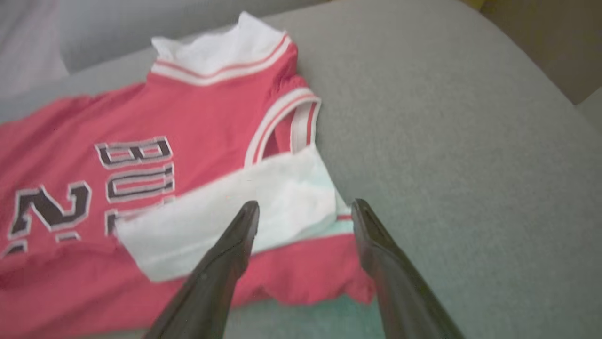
> Camera-to-spot at (x=491, y=125) range?
(A) 0.20 metres
(B) 0.38 metres
(A) 0.20 metres
> Camera-to-spot at (x=80, y=319) range?
(A) 0.16 metres
(B) 0.50 metres
(C) 0.28 metres
(A) 0.16 metres
> Camera-to-spot at (x=439, y=124) range?
(A) 0.20 metres
(B) 0.37 metres
(A) 0.20 metres
> Camera-to-spot at (x=85, y=218) range?
(A) 0.11 metres
(B) 0.06 metres
(C) 0.19 metres
(C) 0.19 metres
> Camera-to-spot at (x=418, y=257) range?
(A) 0.16 metres
(B) 0.09 metres
(A) 0.16 metres
> Camera-to-spot at (x=474, y=34) range?
(A) 0.26 metres
(B) 0.09 metres
(C) 0.15 metres
(A) 0.26 metres
